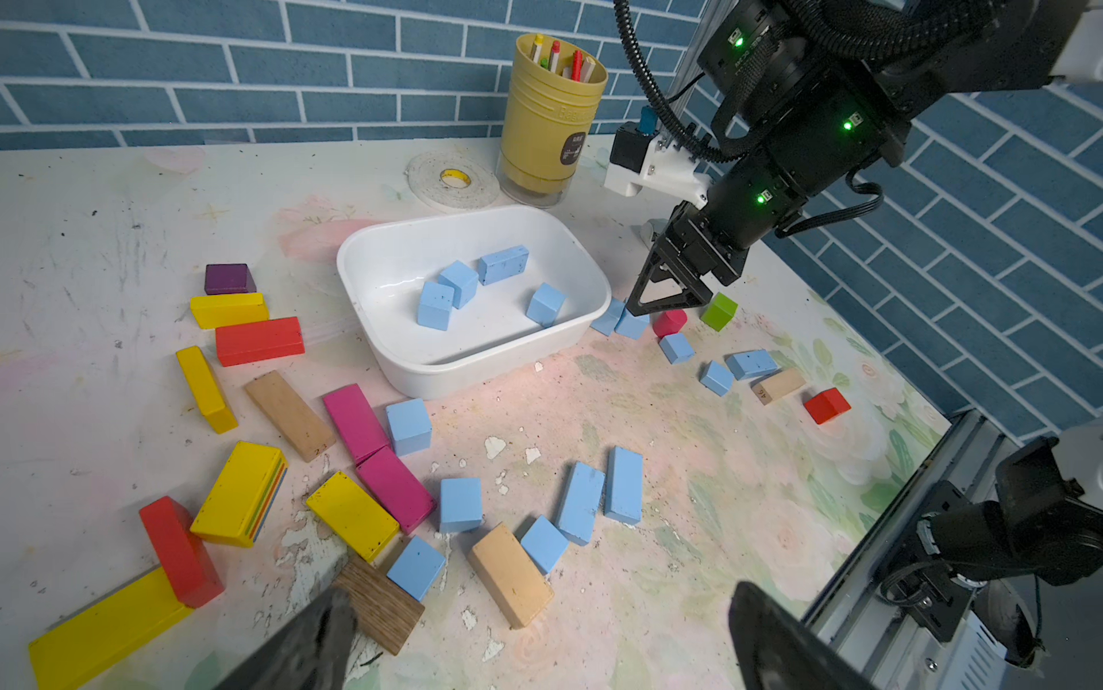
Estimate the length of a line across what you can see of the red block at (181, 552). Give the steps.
True size ≈ 6.5 cm
Edges: (158, 500), (204, 603)
Apparent size = √((204 - 158)² + (603 - 500)²) = 113 px
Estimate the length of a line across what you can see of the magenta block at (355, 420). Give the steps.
True size ≈ 5.8 cm
Edges: (340, 389), (372, 453)
Apparent size = √((372 - 340)² + (453 - 389)²) = 72 px
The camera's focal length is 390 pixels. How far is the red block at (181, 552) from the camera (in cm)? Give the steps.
Depth = focal length × true size / apparent size = 390 × 6.5 / 113 = 22.4 cm
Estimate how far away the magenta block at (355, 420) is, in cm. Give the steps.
Depth = focal length × true size / apparent size = 390 × 5.8 / 72 = 31.4 cm
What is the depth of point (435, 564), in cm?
26.8
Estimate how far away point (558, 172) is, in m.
0.51
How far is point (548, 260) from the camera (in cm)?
44.0
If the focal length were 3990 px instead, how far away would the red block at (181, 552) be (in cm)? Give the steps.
Depth = focal length × true size / apparent size = 3990 × 6.5 / 113 = 229.5 cm
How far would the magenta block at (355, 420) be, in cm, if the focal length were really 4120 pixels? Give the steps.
Depth = focal length × true size / apparent size = 4120 × 5.8 / 72 = 331.9 cm
